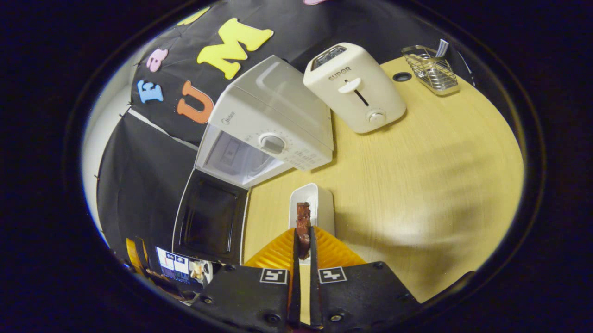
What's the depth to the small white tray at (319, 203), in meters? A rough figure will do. 0.22
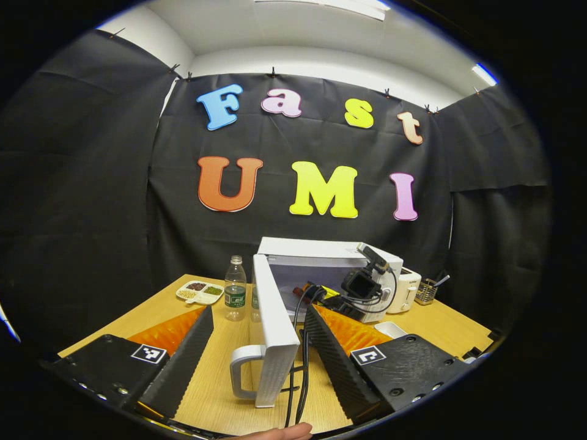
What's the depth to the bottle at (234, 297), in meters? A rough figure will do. 0.45
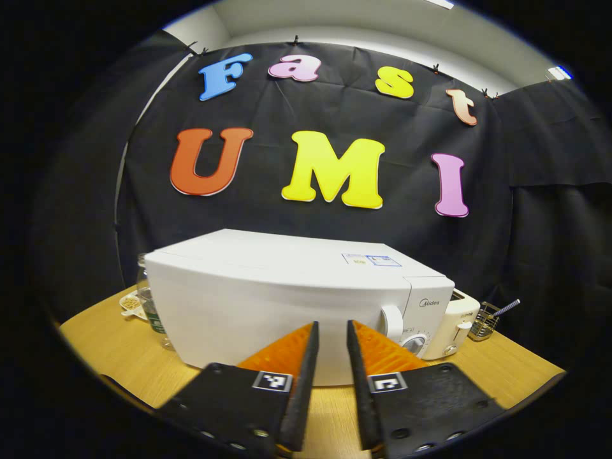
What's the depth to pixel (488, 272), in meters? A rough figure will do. 0.60
